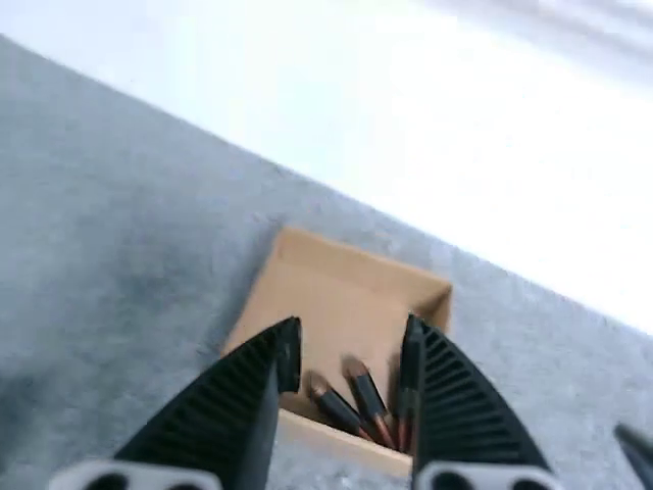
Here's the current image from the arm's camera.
Q1. Compare the depth of the surface at x=440, y=429 and the surface at x=319, y=404. Which is farther?
A1. The surface at x=319, y=404.

Q2. Of the two, the surface at x=589, y=216 and the surface at x=291, y=364, which is closest to the camera?
A2. The surface at x=291, y=364.

Q3. The surface at x=589, y=216 to the surface at x=123, y=403, how far in centimetres?
A3. 39.7 cm.

Q4. please estimate depth for the surface at x=590, y=248
Report lengths in centimetres.
A4. 41.0 cm.

